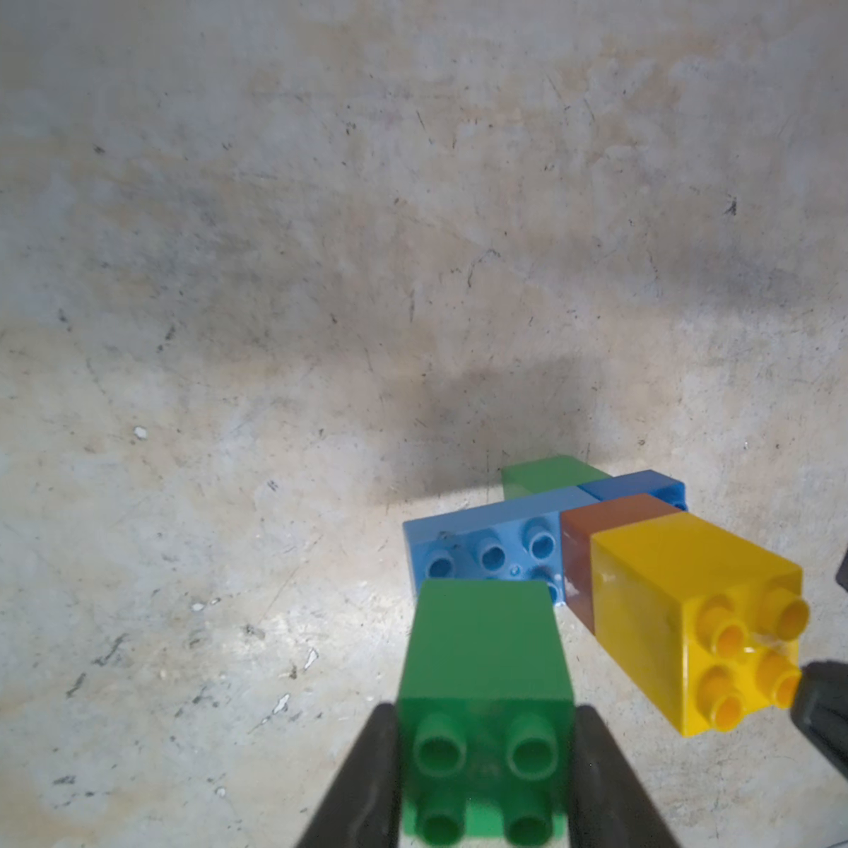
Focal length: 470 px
A grasp on the yellow brick at 702,610 requires a jaw opening of about 4.7 cm.
Measured from the camera, the green brick at 485,690 is 7.9 cm away.
In this image, the depth of the yellow brick at 702,610 is roughly 9.6 cm.
